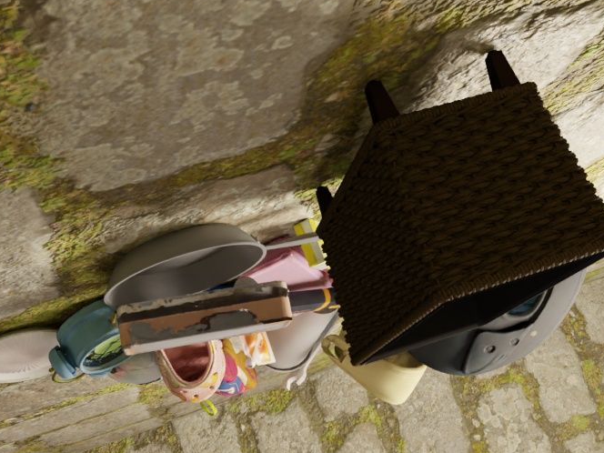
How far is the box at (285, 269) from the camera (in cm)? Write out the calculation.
Edges: (244, 275), (329, 275)
Actual span: about 12.3 cm
Span in pixels = 329 - 244 = 85 px
Focal length: about 830 px
Distance = focal length * actual span / span in pixels = 830 * 12.3 / 85 = 120.1 cm
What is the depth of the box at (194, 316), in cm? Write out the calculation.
Edges: (118, 328), (289, 299)
Actual span: about 21.8 cm
Span in pixels = sqrt((289 - 118)^2 + (328 - 299)^2) = 173 px
Distance = focal length * actual span / span in pixels = 830 * 21.8 / 173 = 104.6 cm
